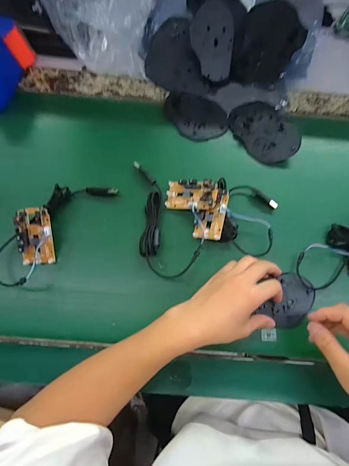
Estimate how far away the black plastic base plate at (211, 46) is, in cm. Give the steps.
Edge pixels: (213, 0), (213, 82)
True span ≈ 13.8 cm
Apparent span = 82 - 0 = 82 px
Focal length ≈ 270 px
Distance = focal length · true span / apparent span = 270 · 13.8 / 82 = 45.4 cm
